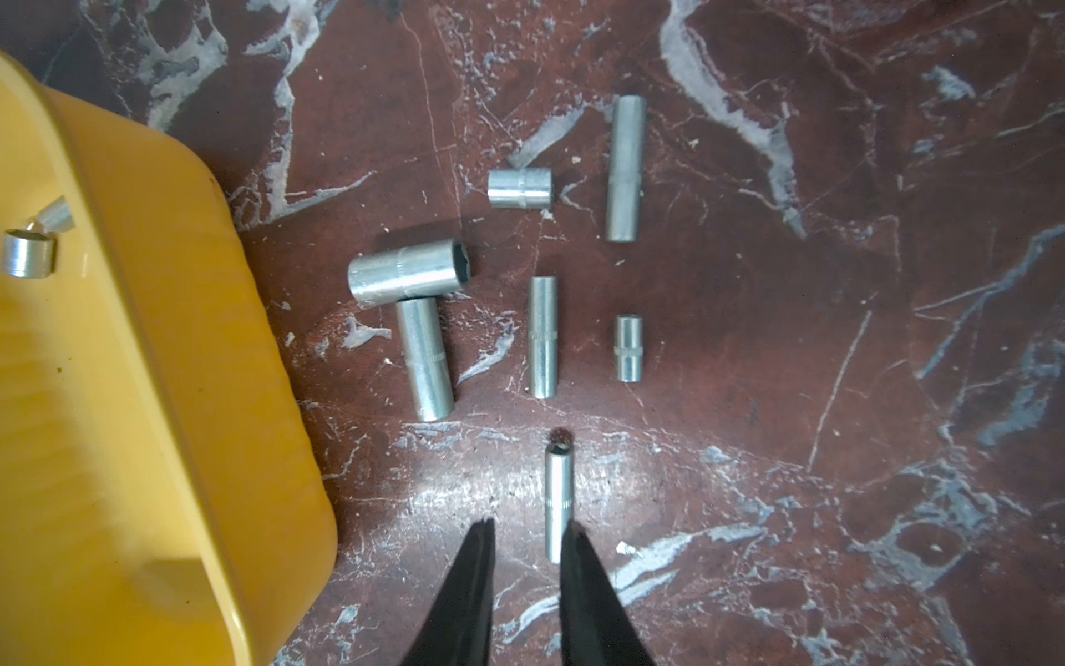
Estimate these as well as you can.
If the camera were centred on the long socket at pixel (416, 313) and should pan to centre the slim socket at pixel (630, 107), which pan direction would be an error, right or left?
left
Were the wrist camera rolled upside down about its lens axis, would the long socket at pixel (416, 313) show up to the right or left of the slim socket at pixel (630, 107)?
right
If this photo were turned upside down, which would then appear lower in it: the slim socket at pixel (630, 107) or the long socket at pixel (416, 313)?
the slim socket
